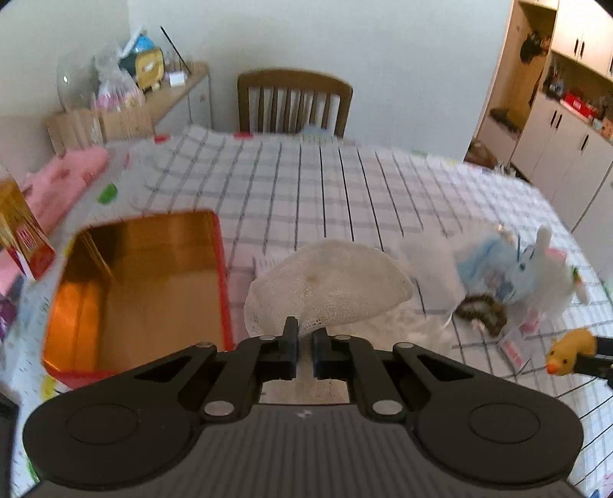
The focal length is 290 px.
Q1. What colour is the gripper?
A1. Black

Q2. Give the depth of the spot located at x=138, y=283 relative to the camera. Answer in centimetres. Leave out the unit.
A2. 30.1

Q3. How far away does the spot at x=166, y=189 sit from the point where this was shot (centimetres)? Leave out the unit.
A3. 41.8

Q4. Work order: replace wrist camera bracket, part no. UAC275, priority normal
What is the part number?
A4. UAC275

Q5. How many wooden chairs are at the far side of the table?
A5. One

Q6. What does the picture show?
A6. A black gripper with white cloth in front of it, over a table with a patterned cover, an open box on the left, assorted items on the right and a wooden chair at the far side.

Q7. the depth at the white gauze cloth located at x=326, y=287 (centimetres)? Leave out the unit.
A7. 14.7

